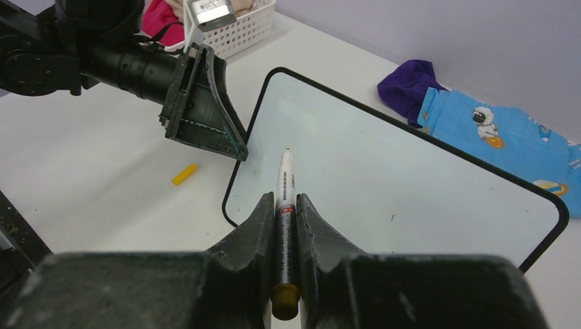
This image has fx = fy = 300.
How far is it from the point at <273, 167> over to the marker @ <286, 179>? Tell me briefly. It's about 181 millimeters.
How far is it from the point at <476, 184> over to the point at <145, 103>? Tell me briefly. It's about 544 millimeters.
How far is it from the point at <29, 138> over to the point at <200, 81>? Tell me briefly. It's about 402 millimeters.
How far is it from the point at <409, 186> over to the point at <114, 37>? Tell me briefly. It's about 320 millimeters.
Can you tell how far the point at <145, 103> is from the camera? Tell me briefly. Estimated at 555 millimeters.
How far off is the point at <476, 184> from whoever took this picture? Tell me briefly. 247 millimeters, roughly.
